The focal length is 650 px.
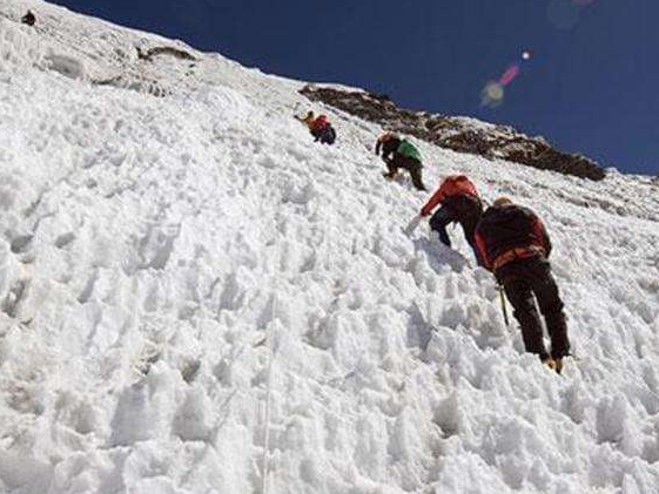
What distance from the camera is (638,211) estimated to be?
17943 millimetres

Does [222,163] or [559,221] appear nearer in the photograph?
[222,163]

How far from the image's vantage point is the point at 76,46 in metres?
25.8

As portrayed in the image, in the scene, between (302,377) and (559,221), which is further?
(559,221)

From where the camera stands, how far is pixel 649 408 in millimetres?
6528

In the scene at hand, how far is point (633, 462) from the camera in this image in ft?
18.2

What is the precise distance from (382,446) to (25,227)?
12.8 feet

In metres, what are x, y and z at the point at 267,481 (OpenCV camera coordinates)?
(-0.40, 1.50, 4.21)

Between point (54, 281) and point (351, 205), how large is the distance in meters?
5.13

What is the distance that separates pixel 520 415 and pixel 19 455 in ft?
13.1

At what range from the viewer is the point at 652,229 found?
14113mm

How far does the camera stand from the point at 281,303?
21.0 ft

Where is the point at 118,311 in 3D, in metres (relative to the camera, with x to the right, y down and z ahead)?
(-1.79, 0.54, 5.50)

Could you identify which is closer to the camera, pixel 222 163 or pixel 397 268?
pixel 397 268

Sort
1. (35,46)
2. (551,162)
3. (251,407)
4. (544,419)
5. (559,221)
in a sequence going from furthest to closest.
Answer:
(551,162) → (35,46) → (559,221) → (544,419) → (251,407)

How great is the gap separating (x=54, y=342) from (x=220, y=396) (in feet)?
4.41

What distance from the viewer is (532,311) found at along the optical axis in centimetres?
693

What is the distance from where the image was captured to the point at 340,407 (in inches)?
204

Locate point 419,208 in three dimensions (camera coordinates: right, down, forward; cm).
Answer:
(156, -68, 1119)

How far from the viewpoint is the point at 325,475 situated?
176 inches

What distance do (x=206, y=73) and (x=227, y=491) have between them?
93.4 feet

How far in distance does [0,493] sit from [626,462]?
477 centimetres

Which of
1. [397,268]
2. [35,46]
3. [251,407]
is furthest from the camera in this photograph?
[35,46]
